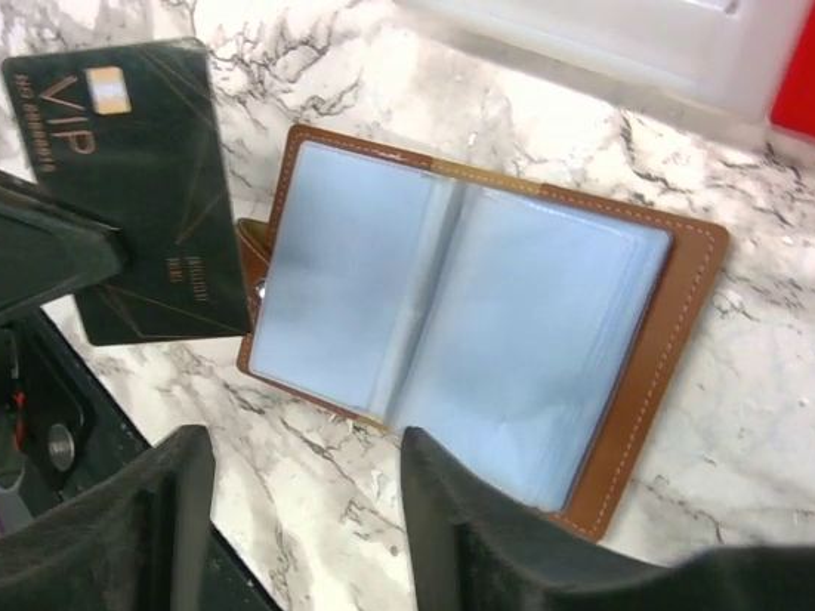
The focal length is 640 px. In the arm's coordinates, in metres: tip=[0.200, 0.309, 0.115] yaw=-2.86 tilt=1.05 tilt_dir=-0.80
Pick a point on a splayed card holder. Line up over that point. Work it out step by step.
Splayed card holder: pixel (478, 304)
Where the gripper would land: (482, 411)
Gap right in the image ≈ -0.001 m
Gap up in the image ≈ 0.038 m
Image right, in the arm's axes = (cos(yaw), sin(yaw)) = (cos(-2.86), sin(-2.86)) = (-0.961, -0.278)
Image up, in the arm's axes = (-sin(yaw), cos(yaw)) = (0.278, -0.961)
Move = gap right × image right + gap up × image up = -0.001 × (-0.961, -0.278) + 0.038 × (0.278, -0.961) = (0.012, -0.036) m
New position = tip + move = (0.200, 0.309) + (0.012, -0.036) = (0.212, 0.273) m
Distance to move = √(0.012² + (-0.036)²) = 0.038 m
Lined up before the move (within 0.02 m)? 0.038 ≥ 0.02, so no
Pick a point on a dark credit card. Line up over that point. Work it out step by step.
Dark credit card: pixel (113, 104)
Where the gripper would land: (482, 411)
Gap right in the image ≈ -0.048 m
Gap up in the image ≈ 0.085 m
Image right, in the arm's axes = (cos(yaw), sin(yaw)) = (cos(-2.86), sin(-2.86)) = (-0.961, -0.278)
Image up, in the arm's axes = (-sin(yaw), cos(yaw)) = (0.278, -0.961)
Move = gap right × image right + gap up × image up = -0.048 × (-0.961, -0.278) + 0.085 × (0.278, -0.961) = (0.070, -0.068) m
New position = tip + move = (0.200, 0.309) + (0.070, -0.068) = (0.270, 0.241) m
Distance to move = √(0.070² + (-0.068)²) = 0.098 m
Lined up before the move (within 0.02 m)? 0.098 ≥ 0.02, so no
